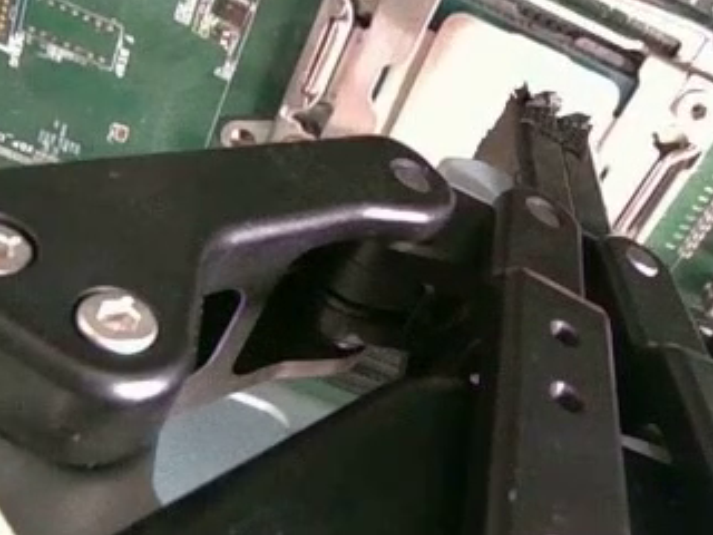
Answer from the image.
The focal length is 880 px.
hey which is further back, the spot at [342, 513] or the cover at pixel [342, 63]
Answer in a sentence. For the spot at [342, 513] versus the cover at pixel [342, 63], the deeper object is the cover at pixel [342, 63].
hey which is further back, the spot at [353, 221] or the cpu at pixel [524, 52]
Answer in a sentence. For the spot at [353, 221] versus the cpu at pixel [524, 52], the deeper object is the cpu at pixel [524, 52].
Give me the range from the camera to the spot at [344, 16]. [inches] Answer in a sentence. The camera is separated from the spot at [344, 16] by 7 inches.
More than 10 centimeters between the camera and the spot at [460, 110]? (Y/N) Y
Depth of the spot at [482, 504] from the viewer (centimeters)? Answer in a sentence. Seen from the camera, the spot at [482, 504] lies at a depth of 7 centimeters.
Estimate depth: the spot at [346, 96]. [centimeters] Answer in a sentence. The camera is separated from the spot at [346, 96] by 18 centimeters.
